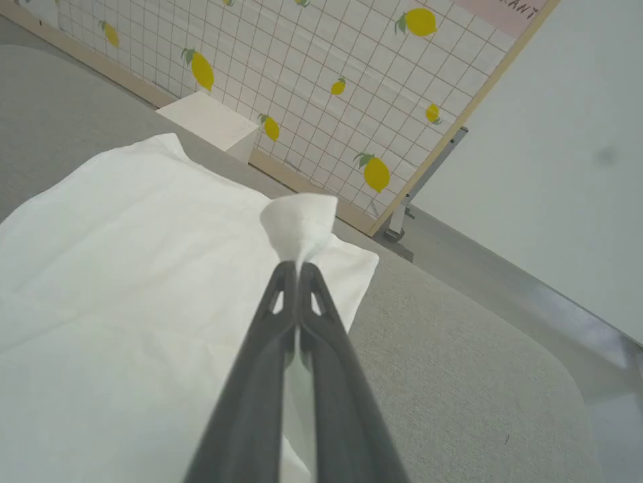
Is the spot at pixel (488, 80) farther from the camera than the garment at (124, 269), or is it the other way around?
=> The spot at pixel (488, 80)
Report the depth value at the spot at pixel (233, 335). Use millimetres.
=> 308 millimetres
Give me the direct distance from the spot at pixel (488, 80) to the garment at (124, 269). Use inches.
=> 30.9 inches
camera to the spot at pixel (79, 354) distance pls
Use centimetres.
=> 24.7 centimetres
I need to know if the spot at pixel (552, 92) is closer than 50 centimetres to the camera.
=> No
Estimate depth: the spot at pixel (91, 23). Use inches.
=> 37.4 inches
